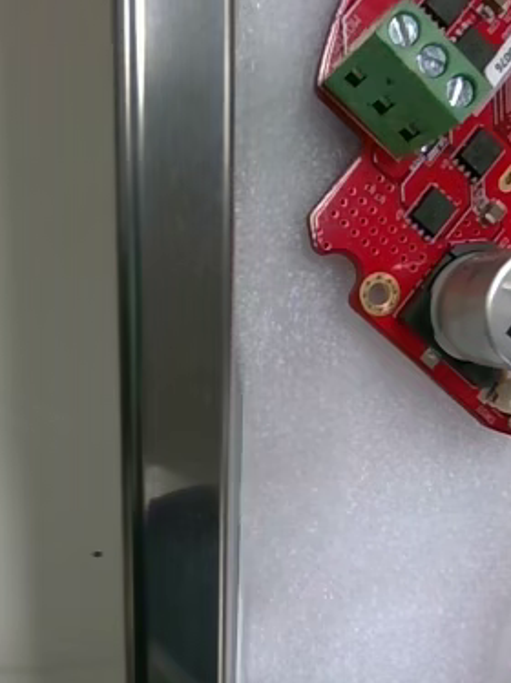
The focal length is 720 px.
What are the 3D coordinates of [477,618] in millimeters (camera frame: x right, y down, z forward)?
(48, 60, 156)

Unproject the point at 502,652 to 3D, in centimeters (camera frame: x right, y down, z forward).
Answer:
(5.5, 6.9, 15.9)

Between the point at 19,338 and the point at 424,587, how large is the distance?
9.7cm

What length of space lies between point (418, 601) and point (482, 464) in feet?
0.105

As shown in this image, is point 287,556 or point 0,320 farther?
point 287,556

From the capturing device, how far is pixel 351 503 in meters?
0.144

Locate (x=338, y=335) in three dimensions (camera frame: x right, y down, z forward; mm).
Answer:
(15, -1, 137)

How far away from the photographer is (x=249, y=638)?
143 mm

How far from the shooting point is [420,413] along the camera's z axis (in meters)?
0.144

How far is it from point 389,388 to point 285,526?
34mm

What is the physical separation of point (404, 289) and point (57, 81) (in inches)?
2.77

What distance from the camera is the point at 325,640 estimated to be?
5.81 inches

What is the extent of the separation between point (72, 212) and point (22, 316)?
2.0 cm

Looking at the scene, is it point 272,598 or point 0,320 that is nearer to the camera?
point 0,320

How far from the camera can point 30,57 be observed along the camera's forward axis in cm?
11.6

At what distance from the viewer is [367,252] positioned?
133 millimetres

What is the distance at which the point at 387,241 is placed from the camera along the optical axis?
0.134m

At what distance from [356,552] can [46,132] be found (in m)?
0.099

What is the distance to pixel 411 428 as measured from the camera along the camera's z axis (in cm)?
14.4

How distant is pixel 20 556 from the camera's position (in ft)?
0.423
